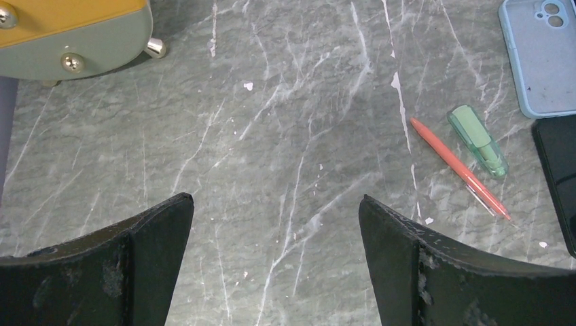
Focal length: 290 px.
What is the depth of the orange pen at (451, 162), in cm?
29.9
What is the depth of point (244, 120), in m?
0.36
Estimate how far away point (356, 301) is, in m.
0.30
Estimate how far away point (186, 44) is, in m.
0.39
